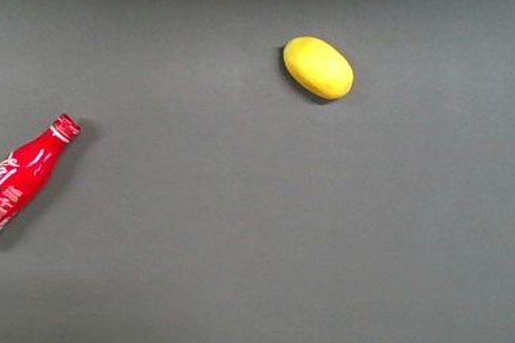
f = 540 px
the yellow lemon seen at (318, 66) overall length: 3 inches
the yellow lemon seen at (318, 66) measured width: 2 inches
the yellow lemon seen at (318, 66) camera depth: 21 inches
